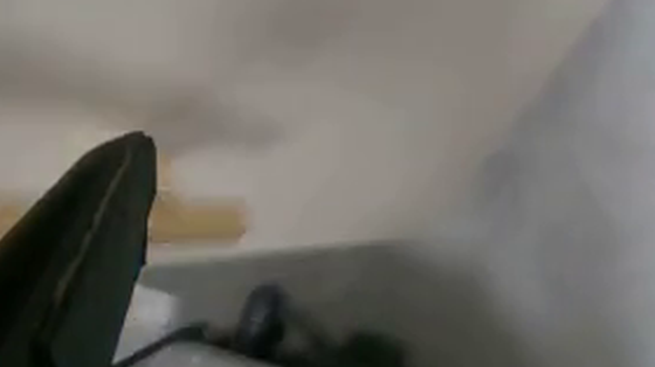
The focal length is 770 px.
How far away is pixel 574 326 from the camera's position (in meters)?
0.704

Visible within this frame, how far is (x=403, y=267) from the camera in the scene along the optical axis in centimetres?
76.7

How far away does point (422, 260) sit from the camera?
76.0 cm

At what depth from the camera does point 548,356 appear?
0.711 meters

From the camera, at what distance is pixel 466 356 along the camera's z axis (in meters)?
0.740

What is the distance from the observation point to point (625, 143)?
696 mm

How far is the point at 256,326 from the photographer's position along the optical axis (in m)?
0.596

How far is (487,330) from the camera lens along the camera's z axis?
73.4 cm
